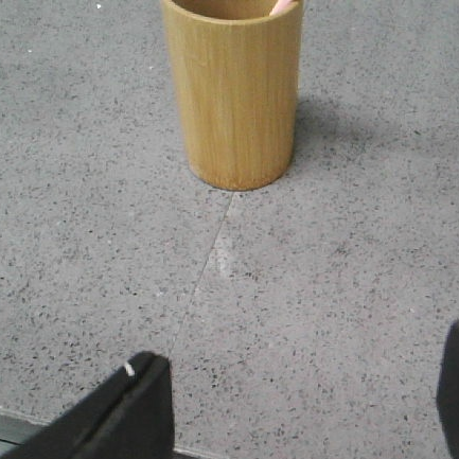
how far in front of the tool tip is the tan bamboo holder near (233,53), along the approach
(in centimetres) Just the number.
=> 20.3
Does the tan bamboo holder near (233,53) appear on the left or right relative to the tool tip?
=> left
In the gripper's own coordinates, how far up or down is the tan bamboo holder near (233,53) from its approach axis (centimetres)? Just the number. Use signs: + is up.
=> 6.7
